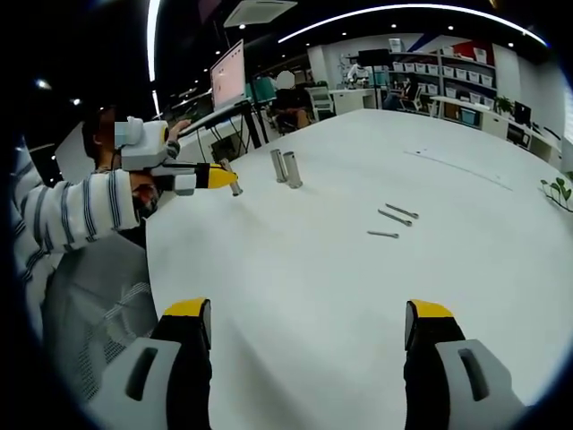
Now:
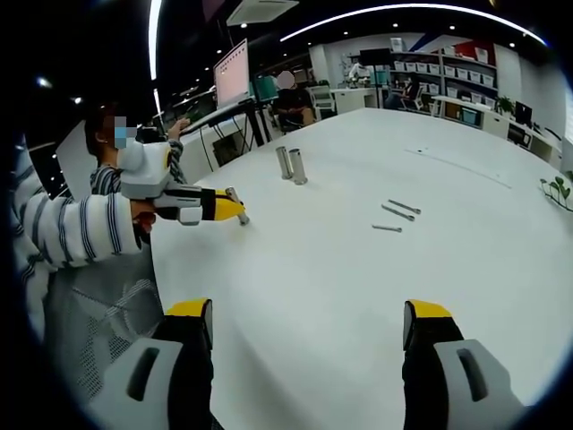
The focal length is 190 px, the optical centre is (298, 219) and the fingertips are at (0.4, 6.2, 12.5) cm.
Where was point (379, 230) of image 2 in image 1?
[375, 236]
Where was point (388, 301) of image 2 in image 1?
[386, 303]
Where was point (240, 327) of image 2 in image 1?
[239, 327]
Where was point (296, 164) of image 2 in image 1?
[291, 167]
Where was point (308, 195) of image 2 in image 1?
[303, 199]
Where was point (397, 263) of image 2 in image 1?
[394, 270]
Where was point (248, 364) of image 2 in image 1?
[247, 364]
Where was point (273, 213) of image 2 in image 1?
[268, 217]
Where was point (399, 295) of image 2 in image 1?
[397, 296]
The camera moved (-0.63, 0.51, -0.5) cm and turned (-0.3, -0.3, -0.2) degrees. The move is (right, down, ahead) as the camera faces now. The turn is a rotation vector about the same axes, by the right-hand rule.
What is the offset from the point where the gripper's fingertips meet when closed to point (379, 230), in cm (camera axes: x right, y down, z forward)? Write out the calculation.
Same point in image 1: (375, 236)
Lens distortion: small
Corrected for the turn = (375, 236) rotated by (0.3, 0.3, 0.2) degrees = (376, 235)
Disparity in y = 235 - 230 = 5 px, too small to triangulate
Depth ≈ 22.5 cm
Right of the camera ≈ 10.3 cm
Down from the camera ≈ 1.4 cm
Offset = (right, down, depth) - fingertips = (10.3, 1.4, 22.5) - (0.4, 6.2, 12.5) = (9.9, -4.8, 10.0) cm
Between the fingers? no
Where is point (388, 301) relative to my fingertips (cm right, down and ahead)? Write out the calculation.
Same point in image 1: (386, 303)
Lens distortion: too large to triangulate
Depth ≈ 15.4 cm
Right of the camera ≈ 8.5 cm
Down from the camera ≈ 7.8 cm
Offset = (right, down, depth) - fingertips = (8.5, 7.8, 15.4) - (0.4, 6.2, 12.5) = (8.1, 1.6, 2.9) cm
Between the fingers? no
